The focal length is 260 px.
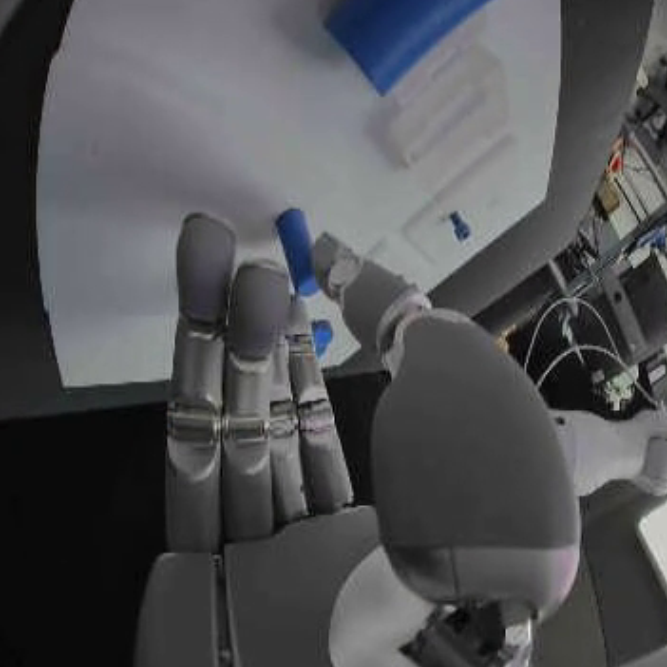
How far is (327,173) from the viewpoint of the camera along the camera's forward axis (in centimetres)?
13.2

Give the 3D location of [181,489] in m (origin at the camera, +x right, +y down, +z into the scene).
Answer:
(-0.050, 0.039, 0.067)

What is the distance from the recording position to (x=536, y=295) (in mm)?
1045

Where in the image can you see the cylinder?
(413, 0)

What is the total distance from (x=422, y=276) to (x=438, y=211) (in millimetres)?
107

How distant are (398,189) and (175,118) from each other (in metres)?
0.138

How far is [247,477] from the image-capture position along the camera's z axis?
7.9 cm

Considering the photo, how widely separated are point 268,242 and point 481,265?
1.155ft

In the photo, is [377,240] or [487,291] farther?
[487,291]

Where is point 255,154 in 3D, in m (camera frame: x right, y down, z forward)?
(-0.036, -0.065, 0.104)

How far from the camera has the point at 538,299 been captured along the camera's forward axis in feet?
3.438

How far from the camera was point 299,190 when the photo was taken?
13.2 centimetres

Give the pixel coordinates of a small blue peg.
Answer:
[297,247]

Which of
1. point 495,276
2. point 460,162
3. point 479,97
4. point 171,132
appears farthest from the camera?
point 495,276

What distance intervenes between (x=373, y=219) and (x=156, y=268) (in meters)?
0.145

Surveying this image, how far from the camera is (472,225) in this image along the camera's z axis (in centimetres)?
23.4

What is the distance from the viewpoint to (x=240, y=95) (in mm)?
83

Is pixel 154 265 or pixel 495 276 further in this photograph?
pixel 495 276

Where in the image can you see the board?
(190, 99)

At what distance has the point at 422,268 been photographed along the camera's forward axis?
278 mm
